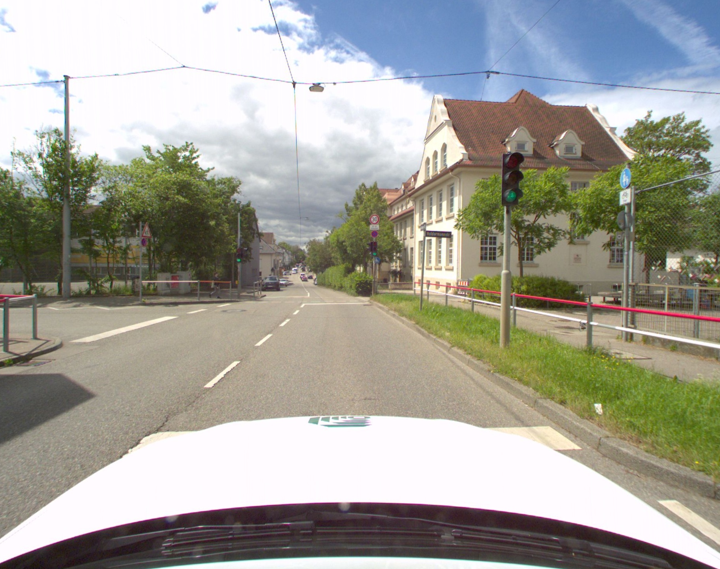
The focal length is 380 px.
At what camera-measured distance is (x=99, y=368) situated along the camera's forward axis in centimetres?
603

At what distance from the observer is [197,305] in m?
17.4

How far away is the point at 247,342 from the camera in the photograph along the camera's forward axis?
844cm

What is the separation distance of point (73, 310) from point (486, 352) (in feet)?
54.2

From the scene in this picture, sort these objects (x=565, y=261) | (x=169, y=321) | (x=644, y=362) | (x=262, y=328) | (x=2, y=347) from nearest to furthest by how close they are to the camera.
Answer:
1. (x=644, y=362)
2. (x=2, y=347)
3. (x=262, y=328)
4. (x=169, y=321)
5. (x=565, y=261)

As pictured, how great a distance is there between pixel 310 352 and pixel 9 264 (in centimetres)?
2013

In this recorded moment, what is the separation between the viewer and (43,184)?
17.5 meters

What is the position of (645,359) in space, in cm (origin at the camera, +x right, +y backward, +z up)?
(472, -674, -122)

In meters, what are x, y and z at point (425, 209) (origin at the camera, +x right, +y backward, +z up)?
(5.96, -35.80, 6.90)

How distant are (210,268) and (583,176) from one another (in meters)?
32.7

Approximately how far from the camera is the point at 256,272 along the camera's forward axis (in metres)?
70.2

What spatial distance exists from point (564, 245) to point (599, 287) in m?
4.09

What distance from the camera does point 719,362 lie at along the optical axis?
21.7 ft

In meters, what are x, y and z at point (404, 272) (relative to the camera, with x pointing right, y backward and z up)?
(6.22, -55.66, 1.77)

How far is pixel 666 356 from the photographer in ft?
23.1

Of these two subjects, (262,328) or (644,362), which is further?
(262,328)

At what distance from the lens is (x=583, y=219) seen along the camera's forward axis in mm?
18765

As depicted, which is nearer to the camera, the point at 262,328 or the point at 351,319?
the point at 262,328

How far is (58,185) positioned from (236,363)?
1870 cm

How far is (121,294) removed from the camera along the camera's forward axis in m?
20.0

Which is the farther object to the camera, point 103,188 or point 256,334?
point 103,188

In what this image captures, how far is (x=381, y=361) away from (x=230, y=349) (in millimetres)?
3193

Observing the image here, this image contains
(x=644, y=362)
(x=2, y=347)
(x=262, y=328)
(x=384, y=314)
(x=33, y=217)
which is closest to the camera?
(x=644, y=362)
